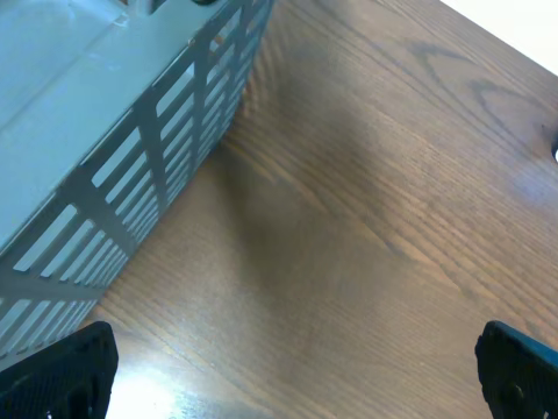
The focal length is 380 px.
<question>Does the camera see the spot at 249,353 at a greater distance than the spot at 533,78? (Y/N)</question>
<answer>N</answer>
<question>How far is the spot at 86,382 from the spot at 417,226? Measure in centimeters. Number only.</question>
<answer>36.6</answer>
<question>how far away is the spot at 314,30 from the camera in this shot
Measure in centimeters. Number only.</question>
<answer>44.8</answer>
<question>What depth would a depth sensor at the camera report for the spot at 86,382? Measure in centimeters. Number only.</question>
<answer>8.5</answer>
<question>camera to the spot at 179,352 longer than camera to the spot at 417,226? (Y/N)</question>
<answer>N</answer>
